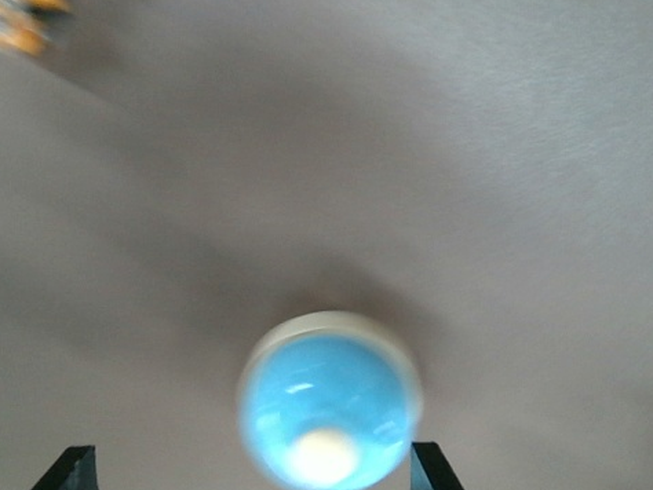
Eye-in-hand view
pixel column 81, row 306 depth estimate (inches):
8.0
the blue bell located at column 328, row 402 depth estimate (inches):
6.7
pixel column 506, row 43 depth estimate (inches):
6.6
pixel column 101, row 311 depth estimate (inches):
8.0
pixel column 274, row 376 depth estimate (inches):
7.0
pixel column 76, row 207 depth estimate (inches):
7.6
